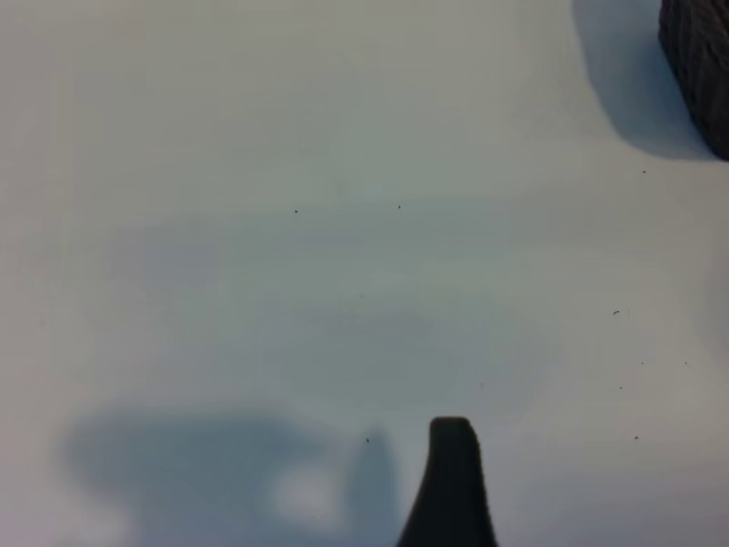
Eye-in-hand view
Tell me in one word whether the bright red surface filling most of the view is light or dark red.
White

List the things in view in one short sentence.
A dark, woven-looking object, a dark gripper finger and a pale surface with small dark specks and shadows are in view.

farther from camera: the point at (513, 337) than the point at (483, 169)?
no

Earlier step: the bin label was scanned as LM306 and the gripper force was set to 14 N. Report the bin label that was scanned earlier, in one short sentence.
The bin label was scanned as LM306.

Checking: how far is the basket at (697, 57) from my camera right now? Report lengths in meters.
0.233

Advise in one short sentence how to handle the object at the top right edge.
Move the camera to bring it fully into view first, then grip it gently so its textured side isn't crushed.

